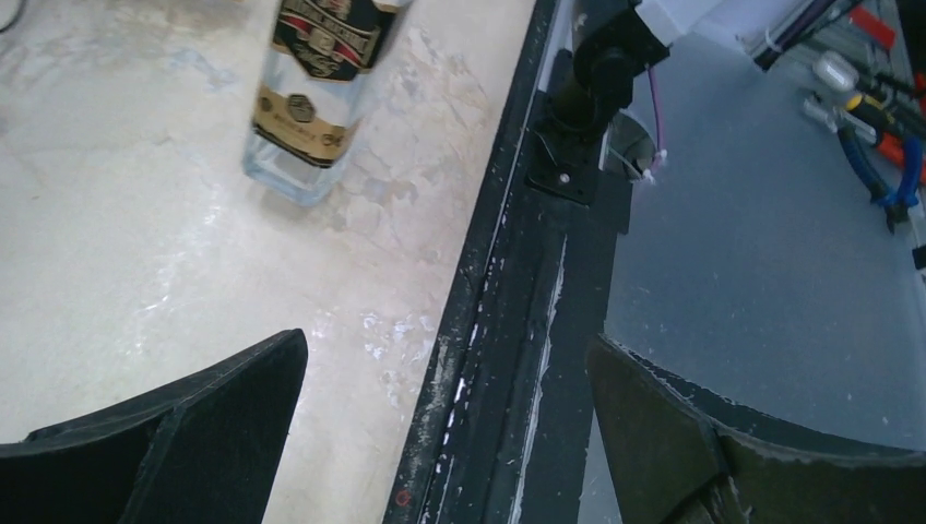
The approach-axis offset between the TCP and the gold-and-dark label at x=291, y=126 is 192 mm.
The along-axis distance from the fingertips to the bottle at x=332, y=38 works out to 196 mm.
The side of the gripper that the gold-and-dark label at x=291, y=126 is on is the left.
